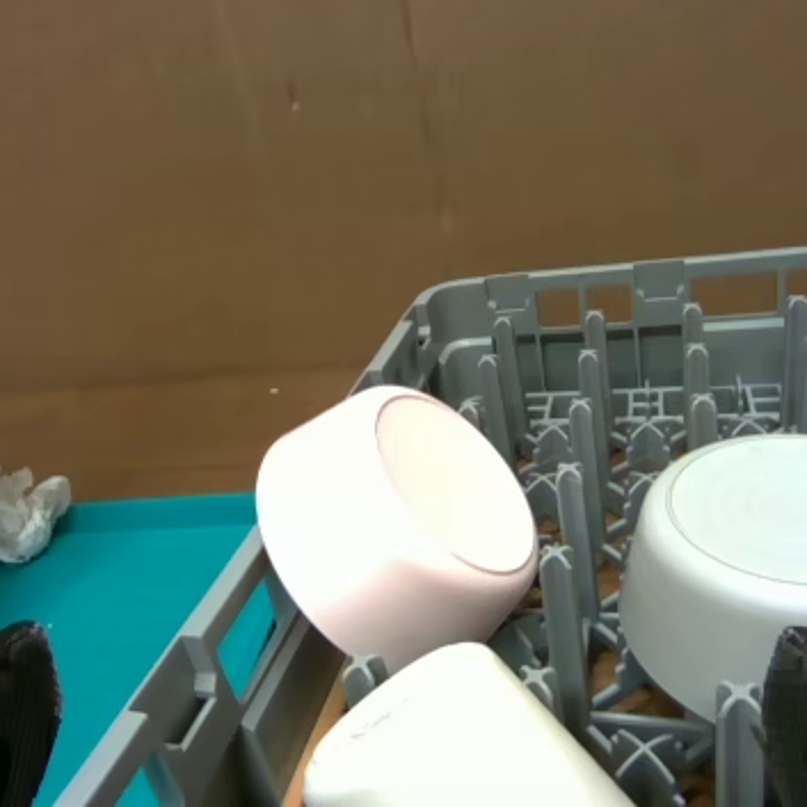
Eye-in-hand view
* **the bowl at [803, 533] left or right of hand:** Right
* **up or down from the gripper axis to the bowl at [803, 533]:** Down
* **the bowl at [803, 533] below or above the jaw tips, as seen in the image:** Above
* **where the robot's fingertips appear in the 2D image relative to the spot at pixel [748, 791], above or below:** Above
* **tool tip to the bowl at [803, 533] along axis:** 117 mm
